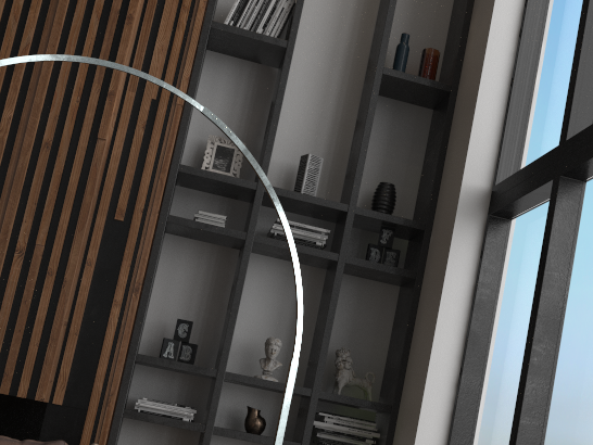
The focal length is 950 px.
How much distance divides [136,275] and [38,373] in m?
0.67

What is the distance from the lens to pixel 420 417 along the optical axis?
4.62 meters

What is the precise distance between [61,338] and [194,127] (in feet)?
4.87

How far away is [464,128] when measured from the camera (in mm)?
5089

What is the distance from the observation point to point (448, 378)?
468 centimetres

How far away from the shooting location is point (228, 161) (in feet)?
17.6

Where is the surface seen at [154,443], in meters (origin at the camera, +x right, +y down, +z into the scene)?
(-0.77, 1.20, 5.14)

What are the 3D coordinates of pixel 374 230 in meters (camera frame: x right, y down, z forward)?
(0.45, 0.05, 5.50)

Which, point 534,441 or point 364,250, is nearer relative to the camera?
point 534,441

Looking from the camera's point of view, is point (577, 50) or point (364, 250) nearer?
point (577, 50)

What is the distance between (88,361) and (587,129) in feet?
8.50

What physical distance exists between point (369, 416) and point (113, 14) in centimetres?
256

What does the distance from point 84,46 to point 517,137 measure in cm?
227

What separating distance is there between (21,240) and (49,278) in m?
0.23

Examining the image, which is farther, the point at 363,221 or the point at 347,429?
the point at 363,221

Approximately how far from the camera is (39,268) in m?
4.75

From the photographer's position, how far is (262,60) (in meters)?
5.57

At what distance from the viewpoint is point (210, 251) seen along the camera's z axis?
5.38 metres

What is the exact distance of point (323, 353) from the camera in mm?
5028

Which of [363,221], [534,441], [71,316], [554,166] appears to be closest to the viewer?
[534,441]

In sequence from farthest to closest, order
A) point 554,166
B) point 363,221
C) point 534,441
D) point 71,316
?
1. point 363,221
2. point 71,316
3. point 554,166
4. point 534,441

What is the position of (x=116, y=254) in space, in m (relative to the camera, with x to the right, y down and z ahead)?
(-0.90, 0.17, 4.82)

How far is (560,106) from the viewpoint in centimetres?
450
